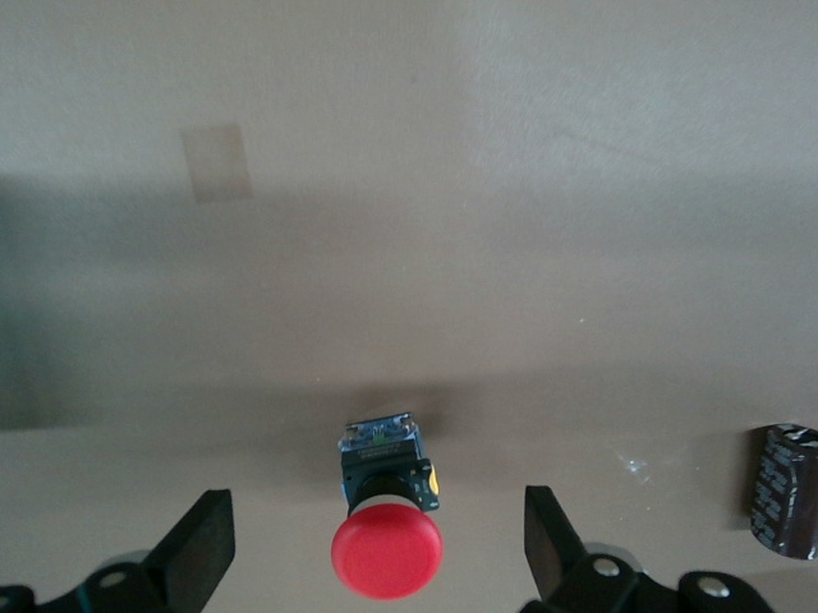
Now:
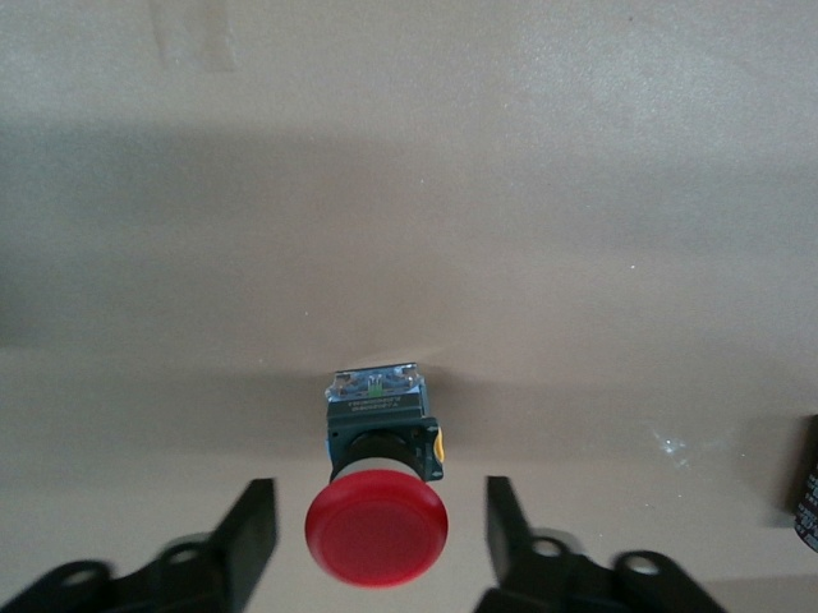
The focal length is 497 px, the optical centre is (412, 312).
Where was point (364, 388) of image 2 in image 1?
[370, 438]
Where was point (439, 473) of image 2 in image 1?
[435, 503]
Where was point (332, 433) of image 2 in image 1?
[347, 477]
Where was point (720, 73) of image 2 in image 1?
[633, 166]
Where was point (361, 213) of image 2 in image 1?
[357, 295]
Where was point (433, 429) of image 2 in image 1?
[428, 468]
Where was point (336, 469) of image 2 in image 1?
[352, 506]
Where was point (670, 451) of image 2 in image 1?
[634, 470]
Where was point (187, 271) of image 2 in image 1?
[218, 351]
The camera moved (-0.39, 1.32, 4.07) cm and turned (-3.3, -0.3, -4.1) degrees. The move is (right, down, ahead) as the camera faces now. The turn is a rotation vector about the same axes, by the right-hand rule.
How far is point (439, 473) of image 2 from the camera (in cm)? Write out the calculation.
Match in image 1: (435, 503)
Lens distortion: small
With the camera's turn undone = (435, 503) rotated by (3.3, 0.3, 4.1) degrees = (425, 472)
Disparity in x = 425 − 439 = -14 px
Pixels from centre = 425 − 412 = 13 px
Depth = (focal length × move right − pixels from centre × move ahead) ÷ disparity = (497 × (-0.39) − 13 × 4.07) ÷ (-14) = (-193.83 − 52.91) ÷ (-14) = -246.74 ÷ (-14) = 17.6 cm
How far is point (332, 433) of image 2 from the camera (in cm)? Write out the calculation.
Match in image 1: (347, 477)
Lens distortion: small
With the camera's turn undone = (347, 477) rotated by (3.3, 0.3, 4.1) degrees = (340, 441)
Disparity in x = 340 − 332 = 8 px, too small to triangulate
Depth ≈ 16.0 cm
